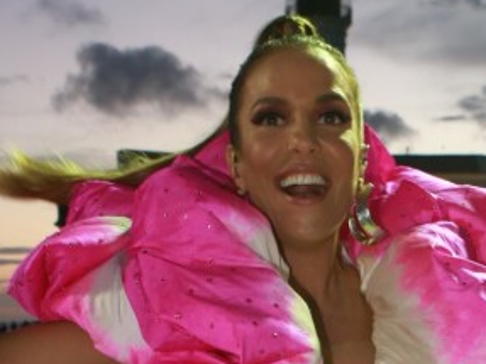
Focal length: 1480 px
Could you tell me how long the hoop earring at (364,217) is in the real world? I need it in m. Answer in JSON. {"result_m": 0.07}
